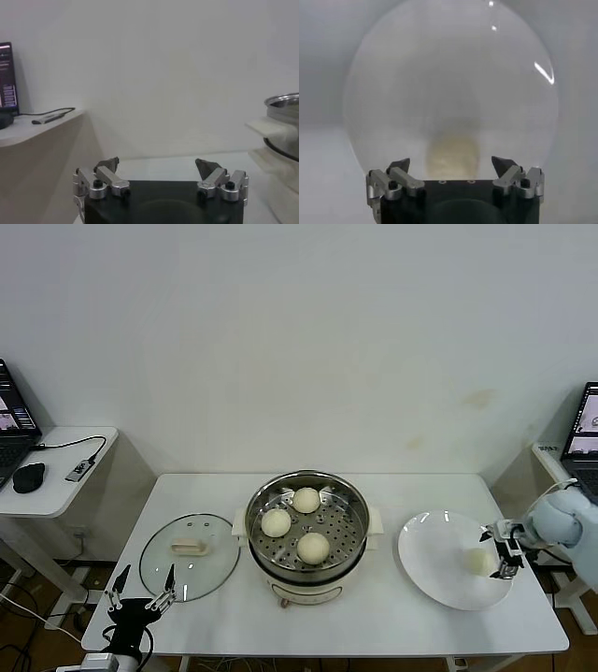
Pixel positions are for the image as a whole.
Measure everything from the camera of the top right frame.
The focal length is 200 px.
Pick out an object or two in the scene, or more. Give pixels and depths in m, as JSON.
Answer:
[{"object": "baozi", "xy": [453, 156], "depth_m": 0.299}]

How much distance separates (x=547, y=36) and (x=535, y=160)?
0.680 ft

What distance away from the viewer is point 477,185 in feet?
0.520

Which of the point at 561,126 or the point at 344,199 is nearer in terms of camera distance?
the point at 344,199

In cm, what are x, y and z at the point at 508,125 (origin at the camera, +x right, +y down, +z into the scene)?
(9.5, 2.1, 32.0)

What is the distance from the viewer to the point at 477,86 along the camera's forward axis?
0.306m

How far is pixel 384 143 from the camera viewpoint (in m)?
0.268

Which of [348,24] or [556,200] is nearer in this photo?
[348,24]

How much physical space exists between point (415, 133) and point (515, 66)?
18.3cm

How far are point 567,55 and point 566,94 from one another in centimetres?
6.9

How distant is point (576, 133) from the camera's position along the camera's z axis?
1.215 ft

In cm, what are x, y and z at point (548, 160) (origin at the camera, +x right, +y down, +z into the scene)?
(17.7, 8.5, 35.4)

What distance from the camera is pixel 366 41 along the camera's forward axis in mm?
244

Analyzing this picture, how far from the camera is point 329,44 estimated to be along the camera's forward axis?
0.251 metres

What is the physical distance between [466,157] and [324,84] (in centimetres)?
21.9

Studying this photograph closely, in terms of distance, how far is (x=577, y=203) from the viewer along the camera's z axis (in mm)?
380

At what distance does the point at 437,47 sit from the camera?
28.3 centimetres

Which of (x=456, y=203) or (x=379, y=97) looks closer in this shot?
(x=456, y=203)
